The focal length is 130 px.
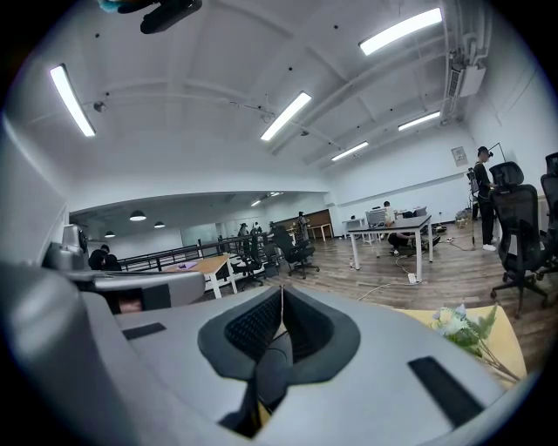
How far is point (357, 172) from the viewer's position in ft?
14.754

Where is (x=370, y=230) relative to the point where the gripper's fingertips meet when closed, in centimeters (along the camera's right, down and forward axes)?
(132.6, 8.3, 168.3)

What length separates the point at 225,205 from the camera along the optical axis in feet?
16.952

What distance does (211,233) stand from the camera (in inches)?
203.86

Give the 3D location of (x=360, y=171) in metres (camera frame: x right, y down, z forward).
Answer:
(2.932, -1.904, 4.406)

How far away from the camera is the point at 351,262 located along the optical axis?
2.241 meters

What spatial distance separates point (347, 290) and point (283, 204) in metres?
4.756

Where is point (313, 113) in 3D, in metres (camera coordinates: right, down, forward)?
(0.704, -2.488, 2.510)

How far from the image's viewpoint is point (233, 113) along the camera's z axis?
2.201 metres

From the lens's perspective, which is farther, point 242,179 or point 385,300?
point 242,179

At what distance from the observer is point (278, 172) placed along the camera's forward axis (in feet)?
12.985

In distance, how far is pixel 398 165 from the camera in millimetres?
3373

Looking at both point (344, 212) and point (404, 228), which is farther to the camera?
point (344, 212)

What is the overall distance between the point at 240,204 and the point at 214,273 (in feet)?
14.835

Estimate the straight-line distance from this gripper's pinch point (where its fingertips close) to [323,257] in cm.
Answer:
352.5

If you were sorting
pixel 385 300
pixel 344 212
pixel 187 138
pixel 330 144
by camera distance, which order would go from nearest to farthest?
pixel 385 300 → pixel 187 138 → pixel 330 144 → pixel 344 212

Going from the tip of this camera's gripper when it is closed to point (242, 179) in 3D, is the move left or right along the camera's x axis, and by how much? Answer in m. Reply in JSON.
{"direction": "left", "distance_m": 1.004}

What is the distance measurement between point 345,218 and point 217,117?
216.02 inches

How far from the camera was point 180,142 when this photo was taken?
7.442ft

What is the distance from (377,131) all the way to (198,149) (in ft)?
15.904

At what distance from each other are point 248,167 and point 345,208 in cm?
412.2

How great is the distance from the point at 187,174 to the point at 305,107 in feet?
9.705

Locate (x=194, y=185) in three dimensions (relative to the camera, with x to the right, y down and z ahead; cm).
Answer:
(-186.1, -77.0, 244.6)

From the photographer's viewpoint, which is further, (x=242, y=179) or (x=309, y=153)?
(x=309, y=153)

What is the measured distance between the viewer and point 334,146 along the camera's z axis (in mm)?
3747

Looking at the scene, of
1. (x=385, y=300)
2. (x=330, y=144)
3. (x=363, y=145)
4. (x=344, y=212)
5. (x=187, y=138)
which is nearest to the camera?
(x=385, y=300)

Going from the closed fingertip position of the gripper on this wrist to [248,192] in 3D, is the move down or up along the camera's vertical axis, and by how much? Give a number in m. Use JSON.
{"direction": "up", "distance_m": 0.811}
